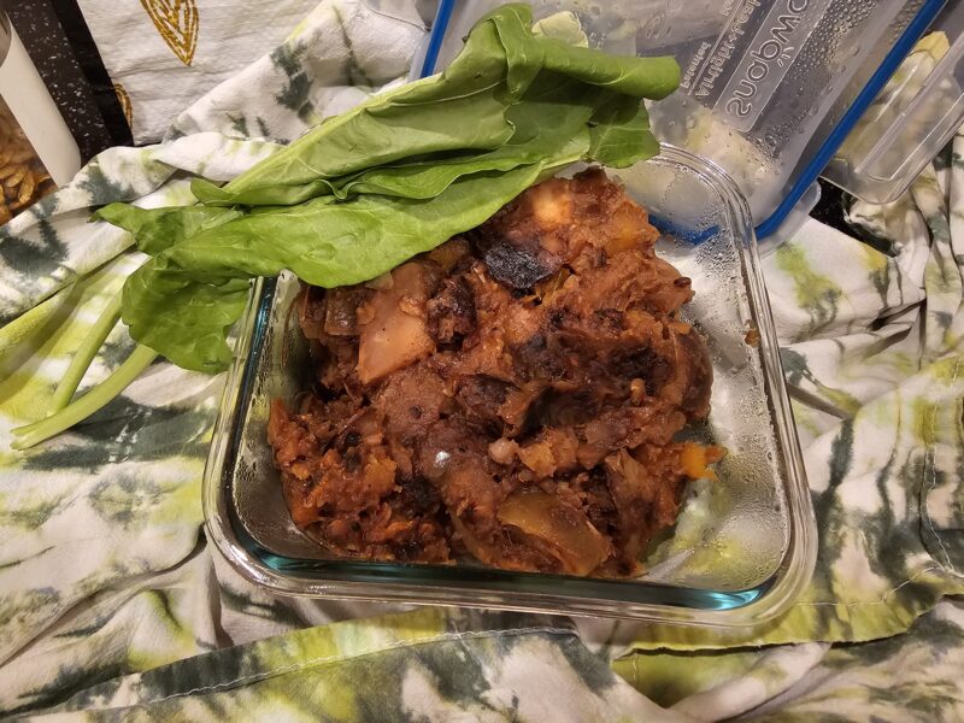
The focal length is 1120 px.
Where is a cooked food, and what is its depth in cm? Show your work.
Position in the image: (504, 393)
Opposite edges: (287, 498), (692, 295)
Size in pixels = √((692 − 287)² + (498 − 295)²) = 453 px
Physical size ≈ 14.1 cm
Depth = focal length × physical size / size in pixels = 1120 × 14.1 / 453 = 34.9 cm
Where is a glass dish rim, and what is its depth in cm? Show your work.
Position in the image: (477, 588)
Opposite edges: (207, 525), (800, 468)
Size in pixels = √((800 − 207)² + (525 − 468)²) = 596 px
Physical size ≈ 17.7 cm
Depth = focal length × physical size / size in pixels = 1120 × 17.7 / 596 = 33.3 cm
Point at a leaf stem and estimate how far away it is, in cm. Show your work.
Position in the image: (86, 401)
Opposite edges: (15, 448), (157, 353)
Size in pixels = √((157 − 15)² + (448 − 353)²) = 171 px
Physical size ≈ 6.0 cm
Depth = focal length × physical size / size in pixels = 1120 × 6.0 / 171 = 39.3 cm
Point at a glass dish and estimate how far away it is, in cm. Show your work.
Position in the image: (715, 523)
Opposite edges: (209, 504), (787, 417)
Size in pixels = √((787 − 209)² + (504 − 417)²) = 585 px
Physical size ≈ 18.5 cm
Depth = focal length × physical size / size in pixels = 1120 × 18.5 / 585 = 35.4 cm
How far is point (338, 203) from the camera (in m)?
0.36
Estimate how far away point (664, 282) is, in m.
0.36
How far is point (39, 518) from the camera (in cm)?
38.6
